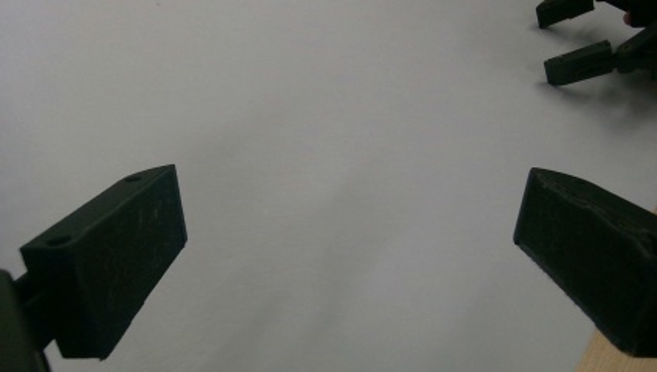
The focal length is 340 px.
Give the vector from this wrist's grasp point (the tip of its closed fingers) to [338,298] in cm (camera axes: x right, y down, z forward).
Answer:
(0.0, 6.3, 6.6)

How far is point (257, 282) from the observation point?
17.4 centimetres

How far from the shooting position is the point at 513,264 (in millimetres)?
194

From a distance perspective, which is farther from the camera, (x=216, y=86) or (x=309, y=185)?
(x=216, y=86)

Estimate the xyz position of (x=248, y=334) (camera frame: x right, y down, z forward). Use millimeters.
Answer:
(-38, 71, 161)

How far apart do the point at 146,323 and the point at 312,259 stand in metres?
0.085

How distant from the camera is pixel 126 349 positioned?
152 millimetres

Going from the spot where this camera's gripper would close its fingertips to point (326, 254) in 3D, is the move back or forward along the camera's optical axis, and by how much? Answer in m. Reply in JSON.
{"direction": "forward", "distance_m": 0.077}

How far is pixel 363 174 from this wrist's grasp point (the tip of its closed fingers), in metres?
0.108

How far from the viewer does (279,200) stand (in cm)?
19.9

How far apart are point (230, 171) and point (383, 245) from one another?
0.102 meters

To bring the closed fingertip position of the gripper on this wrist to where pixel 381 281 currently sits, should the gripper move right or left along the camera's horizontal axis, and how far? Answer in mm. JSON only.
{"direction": "right", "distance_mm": 24}

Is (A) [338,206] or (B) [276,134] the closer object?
(A) [338,206]

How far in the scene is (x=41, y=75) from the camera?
0.227 m

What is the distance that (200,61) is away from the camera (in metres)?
0.250

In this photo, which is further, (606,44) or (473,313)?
(606,44)

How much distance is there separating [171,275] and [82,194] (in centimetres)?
7.2

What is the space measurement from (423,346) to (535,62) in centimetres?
26.0

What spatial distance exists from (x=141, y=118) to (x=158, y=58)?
5.9cm

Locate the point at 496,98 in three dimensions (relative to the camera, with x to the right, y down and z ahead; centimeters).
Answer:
(13.1, -6.8, 26.1)

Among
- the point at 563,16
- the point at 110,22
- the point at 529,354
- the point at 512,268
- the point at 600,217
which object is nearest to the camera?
the point at 600,217

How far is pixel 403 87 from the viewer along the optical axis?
0.255 m

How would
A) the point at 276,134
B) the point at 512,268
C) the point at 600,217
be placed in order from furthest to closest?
the point at 276,134 → the point at 512,268 → the point at 600,217

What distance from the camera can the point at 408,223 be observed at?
0.200 metres

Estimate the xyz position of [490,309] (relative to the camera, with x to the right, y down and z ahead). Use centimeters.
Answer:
(8.7, 6.6, 17.9)

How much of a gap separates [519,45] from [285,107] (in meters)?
0.223

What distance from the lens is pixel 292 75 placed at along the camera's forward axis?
0.253 m
